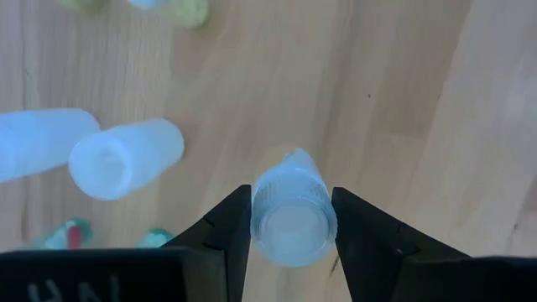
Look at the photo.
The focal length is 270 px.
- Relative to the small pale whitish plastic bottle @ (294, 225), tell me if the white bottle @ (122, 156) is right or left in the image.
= left
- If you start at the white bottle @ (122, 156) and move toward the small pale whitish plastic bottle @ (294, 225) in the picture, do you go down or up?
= down
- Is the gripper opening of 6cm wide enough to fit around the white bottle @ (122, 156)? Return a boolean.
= true
